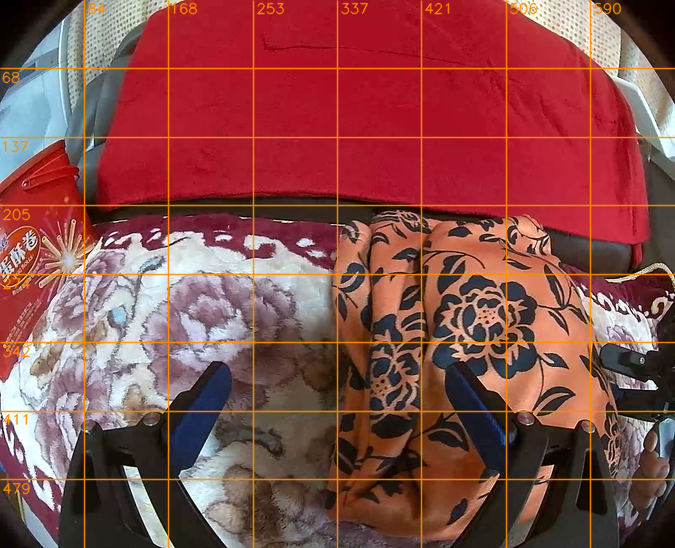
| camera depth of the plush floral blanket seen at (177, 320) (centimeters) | 20.7 |
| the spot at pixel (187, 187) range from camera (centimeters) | 34.1 |
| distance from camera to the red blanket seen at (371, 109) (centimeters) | 31.4 |
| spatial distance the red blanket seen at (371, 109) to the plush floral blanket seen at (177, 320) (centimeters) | 37.2 |
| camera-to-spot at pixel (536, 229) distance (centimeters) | 22.8 |
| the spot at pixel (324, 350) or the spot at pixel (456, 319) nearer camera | spot at pixel (456, 319) |
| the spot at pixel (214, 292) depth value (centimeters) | 23.4 |
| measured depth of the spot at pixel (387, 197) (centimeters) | 34.8 |
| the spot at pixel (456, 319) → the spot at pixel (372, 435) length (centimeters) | 8.7 |
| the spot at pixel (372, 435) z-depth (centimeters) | 12.6 |
